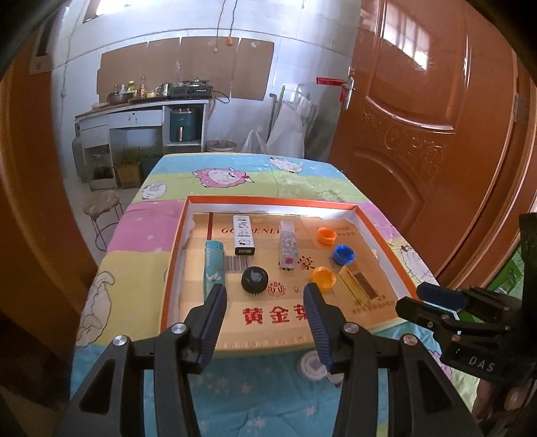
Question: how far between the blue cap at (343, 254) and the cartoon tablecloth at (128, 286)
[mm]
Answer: 285 mm.

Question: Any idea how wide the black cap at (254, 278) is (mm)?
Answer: 29 mm.

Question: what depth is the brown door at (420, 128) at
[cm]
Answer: 48.1 cm.

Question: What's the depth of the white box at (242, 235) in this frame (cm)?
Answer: 26.9 cm.

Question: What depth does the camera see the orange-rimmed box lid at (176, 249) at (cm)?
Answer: 22.5 cm.

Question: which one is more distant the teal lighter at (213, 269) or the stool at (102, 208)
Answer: The stool.

